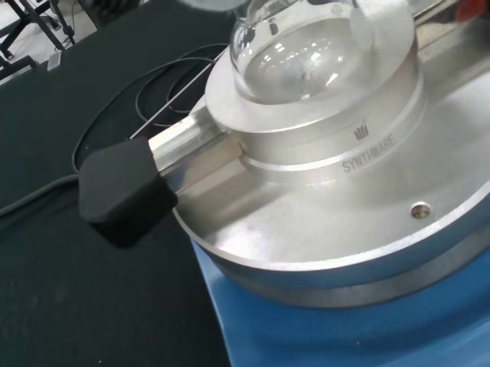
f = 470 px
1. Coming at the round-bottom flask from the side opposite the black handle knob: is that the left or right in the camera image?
Right
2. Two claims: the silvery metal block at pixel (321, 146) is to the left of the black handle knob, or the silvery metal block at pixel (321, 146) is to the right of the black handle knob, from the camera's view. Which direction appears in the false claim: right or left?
Left
